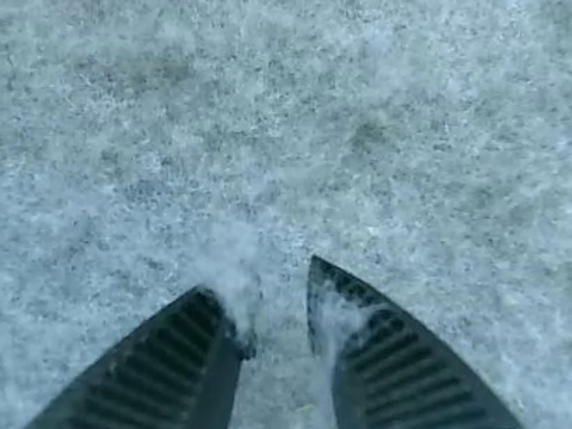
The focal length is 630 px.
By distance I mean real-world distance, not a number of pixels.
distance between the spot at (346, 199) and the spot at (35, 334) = 7.2 centimeters
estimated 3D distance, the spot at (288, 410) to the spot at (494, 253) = 5.4 centimeters
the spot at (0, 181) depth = 13.7 centimeters
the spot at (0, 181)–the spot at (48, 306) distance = 2.9 centimeters
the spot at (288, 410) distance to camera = 13.4 centimeters
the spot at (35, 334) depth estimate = 13.6 centimeters
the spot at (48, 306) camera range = 13.6 centimeters
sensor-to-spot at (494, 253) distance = 13.3 centimeters
